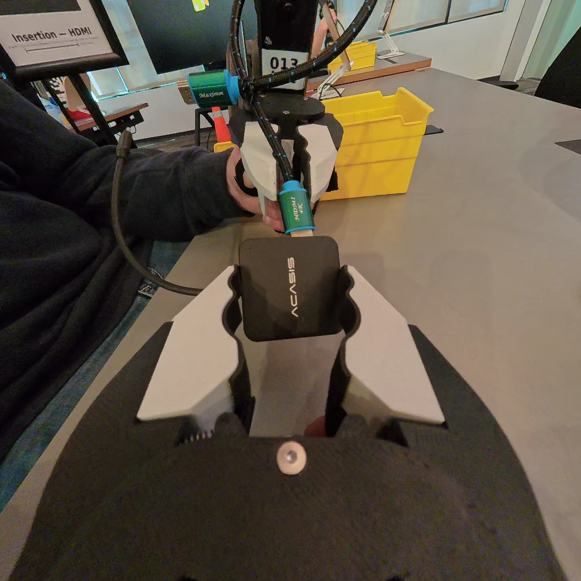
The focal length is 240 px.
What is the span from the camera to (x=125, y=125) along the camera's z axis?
240.1 centimetres

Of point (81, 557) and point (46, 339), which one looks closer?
point (81, 557)

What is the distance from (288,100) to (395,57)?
2129 millimetres

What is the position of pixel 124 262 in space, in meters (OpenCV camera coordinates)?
(-0.221, -0.038, 0.324)

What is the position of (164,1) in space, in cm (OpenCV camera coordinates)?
(-134.5, -307.9, 260.1)

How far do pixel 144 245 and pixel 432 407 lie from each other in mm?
400

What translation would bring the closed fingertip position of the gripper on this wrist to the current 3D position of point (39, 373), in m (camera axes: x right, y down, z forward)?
(-0.232, 0.091, 0.072)

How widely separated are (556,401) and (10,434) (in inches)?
16.59

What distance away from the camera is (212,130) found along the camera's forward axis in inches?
162.67

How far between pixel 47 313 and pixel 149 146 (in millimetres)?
5359

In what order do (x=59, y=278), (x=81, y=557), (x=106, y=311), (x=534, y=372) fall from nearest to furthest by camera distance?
1. (x=81, y=557)
2. (x=534, y=372)
3. (x=59, y=278)
4. (x=106, y=311)

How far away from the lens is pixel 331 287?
0.474 feet

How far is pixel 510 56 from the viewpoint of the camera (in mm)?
3567

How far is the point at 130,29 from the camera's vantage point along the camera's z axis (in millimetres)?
3547

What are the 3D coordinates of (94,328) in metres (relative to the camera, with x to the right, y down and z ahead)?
(-0.216, 0.042, 0.269)

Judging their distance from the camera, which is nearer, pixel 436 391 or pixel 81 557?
pixel 81 557

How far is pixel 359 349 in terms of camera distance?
0.261 feet

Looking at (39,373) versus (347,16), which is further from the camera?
(347,16)

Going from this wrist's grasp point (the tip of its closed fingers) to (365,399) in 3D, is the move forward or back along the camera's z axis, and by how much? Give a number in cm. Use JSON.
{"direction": "back", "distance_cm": 8.6}

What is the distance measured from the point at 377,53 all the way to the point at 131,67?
4.076m

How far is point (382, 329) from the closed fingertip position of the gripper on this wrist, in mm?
78

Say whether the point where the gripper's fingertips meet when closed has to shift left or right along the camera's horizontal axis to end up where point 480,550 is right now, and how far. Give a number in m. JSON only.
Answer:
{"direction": "right", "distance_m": 0.030}

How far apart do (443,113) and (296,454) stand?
87.5cm

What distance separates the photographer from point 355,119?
45.9 cm

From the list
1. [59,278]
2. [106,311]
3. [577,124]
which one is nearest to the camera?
[59,278]

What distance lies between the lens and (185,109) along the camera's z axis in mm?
4131

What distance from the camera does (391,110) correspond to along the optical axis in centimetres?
44.1
